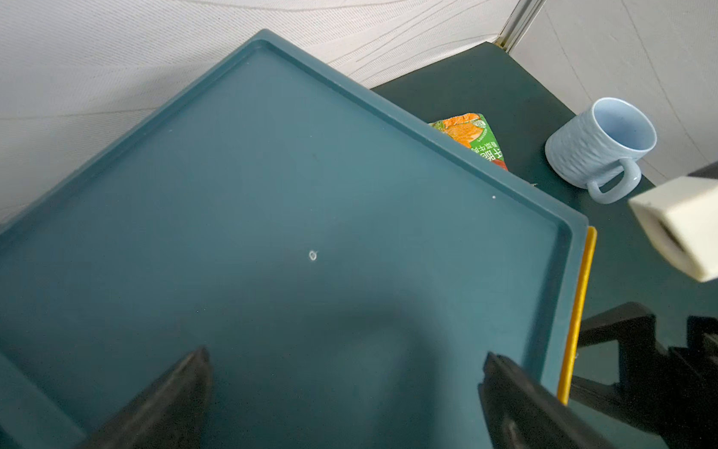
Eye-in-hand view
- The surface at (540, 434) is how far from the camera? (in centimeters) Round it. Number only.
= 7
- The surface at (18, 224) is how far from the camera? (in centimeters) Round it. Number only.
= 11
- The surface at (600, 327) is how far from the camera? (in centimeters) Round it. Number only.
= 17
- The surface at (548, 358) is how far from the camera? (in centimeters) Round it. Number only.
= 12
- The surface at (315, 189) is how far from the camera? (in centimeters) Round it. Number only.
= 14
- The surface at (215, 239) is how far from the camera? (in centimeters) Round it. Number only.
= 13
